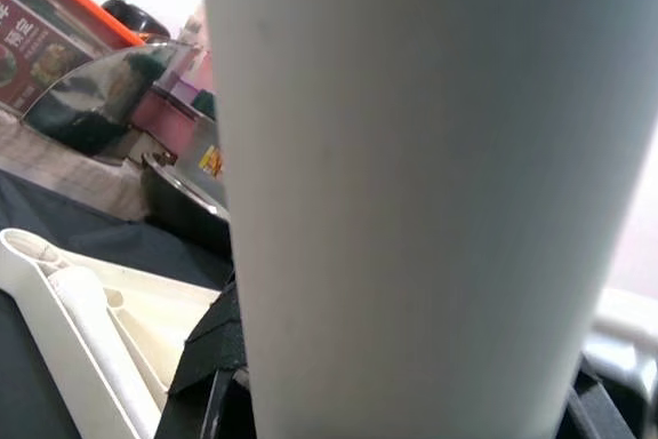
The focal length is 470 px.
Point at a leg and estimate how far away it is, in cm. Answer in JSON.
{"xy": [414, 185], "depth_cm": 4.9}
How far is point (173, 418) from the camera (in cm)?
6.8
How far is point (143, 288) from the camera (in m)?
0.499
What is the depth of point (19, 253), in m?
0.413
